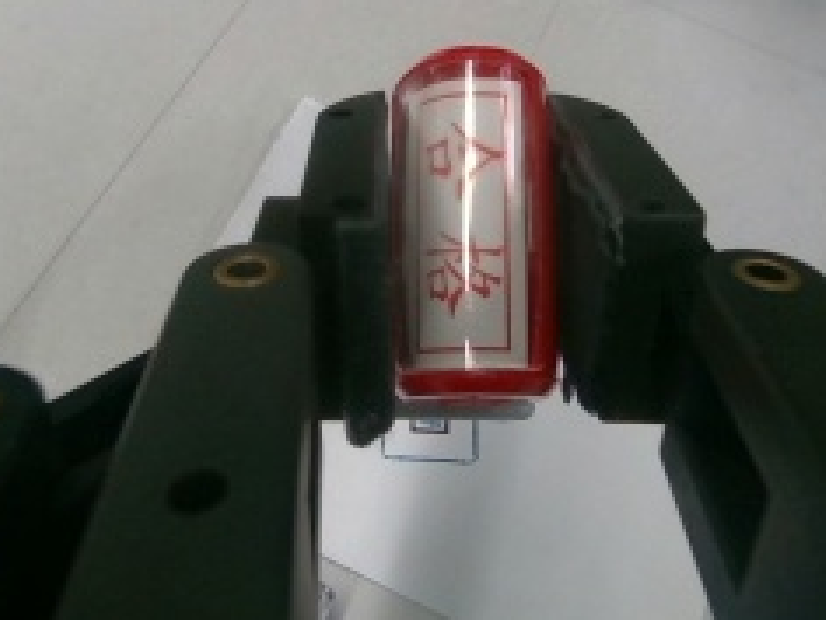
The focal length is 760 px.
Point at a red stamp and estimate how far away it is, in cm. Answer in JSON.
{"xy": [474, 232], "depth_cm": 10.1}
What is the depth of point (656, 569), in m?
0.182
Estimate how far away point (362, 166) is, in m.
0.093
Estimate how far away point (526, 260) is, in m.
0.101
